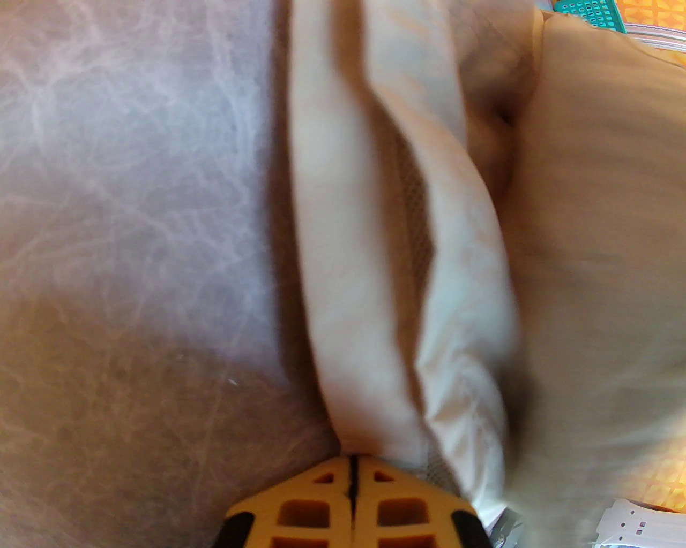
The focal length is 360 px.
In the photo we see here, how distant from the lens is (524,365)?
9.0 centimetres

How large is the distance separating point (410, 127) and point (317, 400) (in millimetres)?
62

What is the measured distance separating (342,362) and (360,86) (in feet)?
0.18

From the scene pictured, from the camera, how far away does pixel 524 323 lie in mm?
88

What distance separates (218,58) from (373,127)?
32 mm

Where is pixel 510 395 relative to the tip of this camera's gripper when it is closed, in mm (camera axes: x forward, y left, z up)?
(2, -54, 13)

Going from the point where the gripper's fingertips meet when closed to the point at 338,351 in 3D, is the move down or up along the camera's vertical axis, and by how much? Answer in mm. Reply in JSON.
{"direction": "up", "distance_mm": 33}

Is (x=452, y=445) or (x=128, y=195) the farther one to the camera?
(x=452, y=445)

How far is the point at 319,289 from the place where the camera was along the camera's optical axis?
0.215 ft

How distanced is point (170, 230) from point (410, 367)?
0.172 ft

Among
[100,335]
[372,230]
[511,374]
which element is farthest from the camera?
[511,374]

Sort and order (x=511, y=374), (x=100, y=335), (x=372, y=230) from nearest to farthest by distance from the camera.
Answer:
1. (x=100, y=335)
2. (x=372, y=230)
3. (x=511, y=374)

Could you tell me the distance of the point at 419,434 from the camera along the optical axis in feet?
0.25

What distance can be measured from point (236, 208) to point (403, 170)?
0.03m

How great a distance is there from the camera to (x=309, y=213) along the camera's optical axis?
0.06 m

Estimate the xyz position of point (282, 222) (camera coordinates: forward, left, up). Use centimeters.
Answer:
(6.9, 1.2, 1.2)

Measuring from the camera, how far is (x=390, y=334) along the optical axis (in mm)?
70

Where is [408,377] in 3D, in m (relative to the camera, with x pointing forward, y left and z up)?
(0.072, -0.013, -0.019)

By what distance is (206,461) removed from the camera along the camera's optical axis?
0.203 ft

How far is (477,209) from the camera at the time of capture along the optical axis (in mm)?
70

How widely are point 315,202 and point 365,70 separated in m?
0.03

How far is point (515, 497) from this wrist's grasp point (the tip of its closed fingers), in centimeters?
7.2

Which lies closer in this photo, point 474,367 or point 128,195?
point 128,195

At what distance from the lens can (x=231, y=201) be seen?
0.06m

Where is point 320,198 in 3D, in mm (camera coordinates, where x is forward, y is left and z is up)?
(63, 4, 15)

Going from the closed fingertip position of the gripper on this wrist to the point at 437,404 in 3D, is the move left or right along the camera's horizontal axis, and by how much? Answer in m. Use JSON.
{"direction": "right", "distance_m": 0.025}
